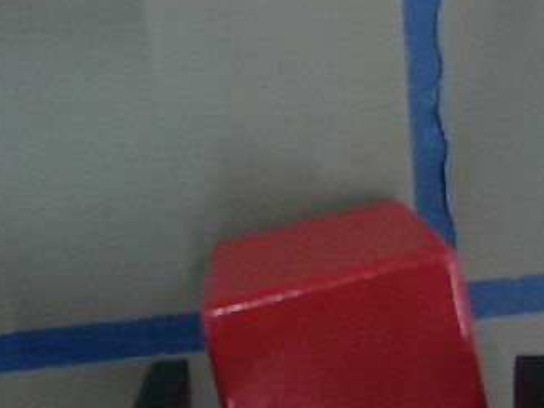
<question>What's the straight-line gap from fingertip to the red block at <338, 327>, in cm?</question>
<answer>2.2</answer>
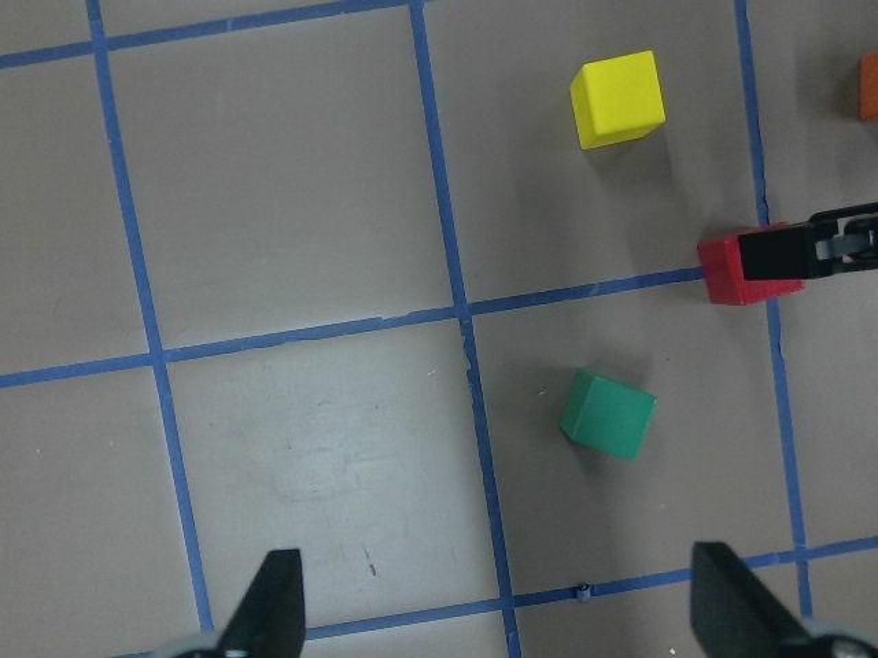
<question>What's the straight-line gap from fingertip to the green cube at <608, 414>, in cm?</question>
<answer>30.4</answer>
